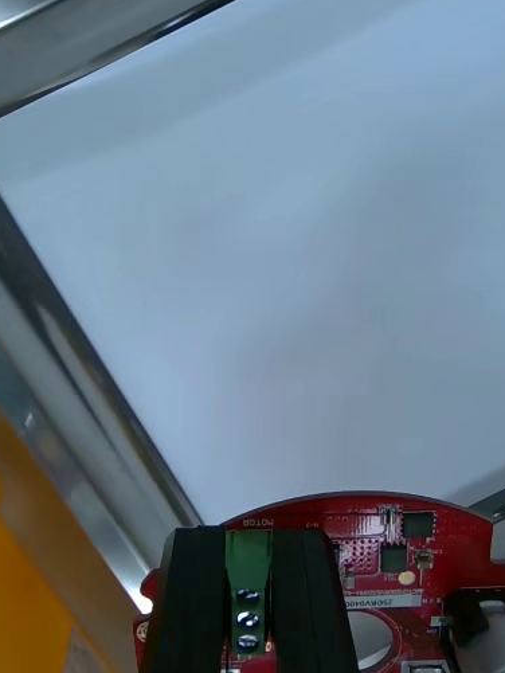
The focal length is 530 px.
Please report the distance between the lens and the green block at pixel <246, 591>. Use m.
0.095 meters

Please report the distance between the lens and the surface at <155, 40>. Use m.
0.160 meters

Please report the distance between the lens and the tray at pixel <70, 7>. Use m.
0.131 meters

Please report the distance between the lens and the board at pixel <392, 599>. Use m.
0.119 meters

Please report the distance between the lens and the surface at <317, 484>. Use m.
0.211 meters

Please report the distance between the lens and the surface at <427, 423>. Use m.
0.209 meters

